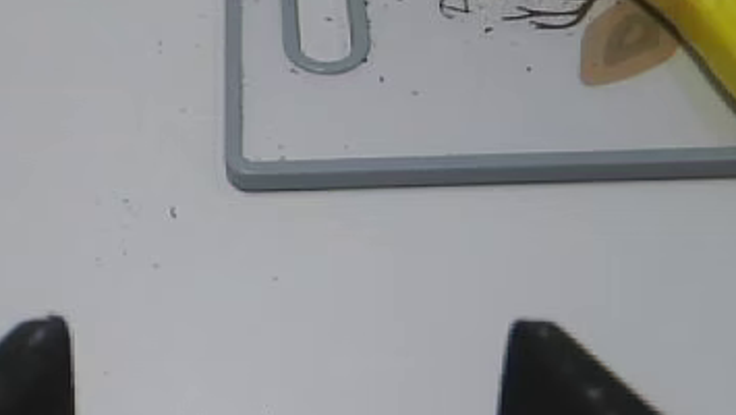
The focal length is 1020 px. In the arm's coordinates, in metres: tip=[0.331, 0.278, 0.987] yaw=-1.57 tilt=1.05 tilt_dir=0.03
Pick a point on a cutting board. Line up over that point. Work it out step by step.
Cutting board: at (575, 156)
Spot straight below the gripper: below the picture
Error right in the picture: about 0.114 m
Error up in the picture: about 0.204 m
Picture right, in the arm's axes = (cos(yaw), sin(yaw)) = (cos(-1.57), sin(-1.57)) = (0.001, -1.000)
Picture up, in the arm's axes = (-sin(yaw), cos(yaw)) = (1.000, 0.001)
Move = error right * picture right + error up * picture up = 0.114 * (0.001, -1.000) + 0.204 * (1.000, 0.001) = (0.204, -0.114) m
New position = tip + move = (0.331, 0.278) + (0.204, -0.114) = (0.535, 0.164) m
Length of the move = sqrt(0.204^2 + (-0.114)^2) = 0.234 m
Lined up before the move (within 0.02 m)? 0.234 >= 0.02, so no
